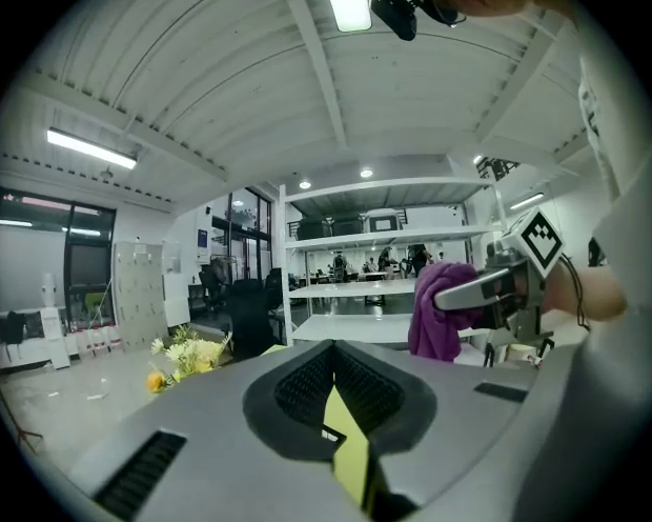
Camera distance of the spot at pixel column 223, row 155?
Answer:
184.2 centimeters
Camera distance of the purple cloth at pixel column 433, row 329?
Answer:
17.0 centimeters
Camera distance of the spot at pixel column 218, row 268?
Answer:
403.6 centimeters
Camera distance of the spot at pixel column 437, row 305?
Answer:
17.6 centimeters
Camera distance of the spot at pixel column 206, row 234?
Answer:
376.3 centimeters
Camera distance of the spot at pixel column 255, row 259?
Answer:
604.7 centimeters
